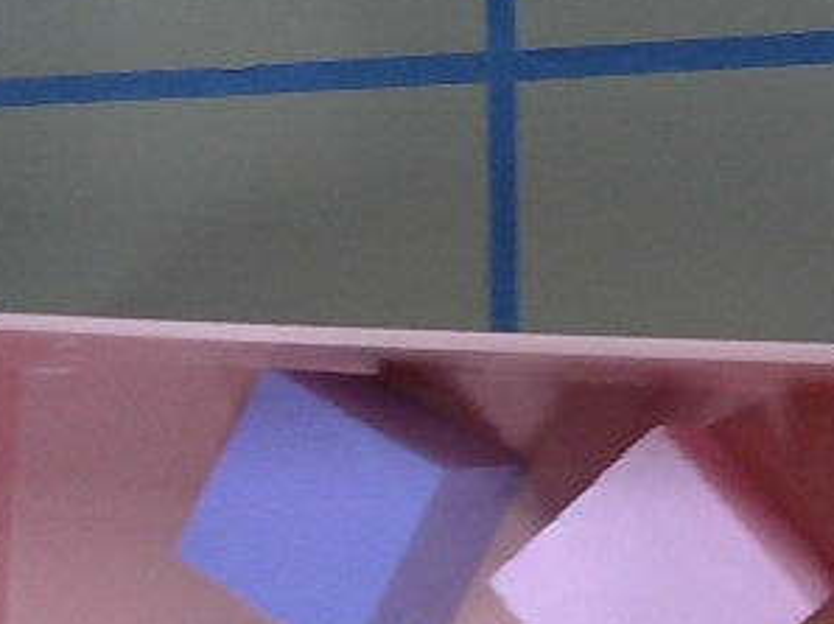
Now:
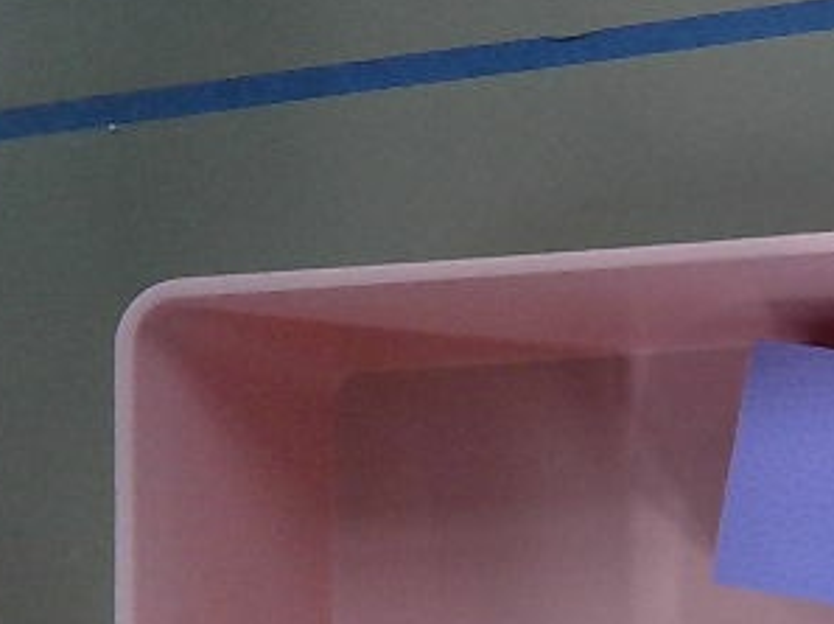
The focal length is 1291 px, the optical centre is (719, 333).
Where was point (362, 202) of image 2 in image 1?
[55, 207]
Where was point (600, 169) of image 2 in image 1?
[248, 196]
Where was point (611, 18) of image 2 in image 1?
[270, 56]
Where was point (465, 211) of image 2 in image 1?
[136, 223]
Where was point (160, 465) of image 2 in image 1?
out of view
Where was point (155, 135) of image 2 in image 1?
out of view
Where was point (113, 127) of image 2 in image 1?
out of view
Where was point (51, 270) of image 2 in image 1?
out of view
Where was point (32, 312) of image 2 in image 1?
out of view
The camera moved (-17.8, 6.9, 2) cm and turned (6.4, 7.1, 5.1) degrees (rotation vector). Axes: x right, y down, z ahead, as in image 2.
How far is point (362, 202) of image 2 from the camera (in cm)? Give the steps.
In image 1: (55, 207)
Lens distortion: small
Without the rotation = (55, 207) rotated by (-6.4, -7.1, -5.1) degrees = (-163, 419)
Parallax in x = -163 − 362 = -525 px
Pixels from centre = -163 − 719 = -882 px
Depth = (focal length × move right − pixels from centre × move ahead) ÷ parallax = (1291 × (-17.8) − (-882) × 2) ÷ (-525) = (-22979.8 − (-1764)) ÷ (-525) = -21215.8 ÷ (-525) = 40.4 cm
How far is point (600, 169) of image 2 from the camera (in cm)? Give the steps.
In image 1: (248, 196)
Lens distortion: small
Without the rotation = (248, 196) rotated by (-6.4, -7.1, -5.1) degrees = (55, 389)
Parallax in x = 55 − 600 = -545 px
Pixels from centre = 55 − 719 = -664 px
Depth = (focal length × move right − pixels from centre × move ahead) ÷ parallax = (1291 × (-17.8) − (-664) × 2) ÷ (-545) = (-22979.8 − (-1328)) ÷ (-545) = -21651.8 ÷ (-545) = 39.7 cm
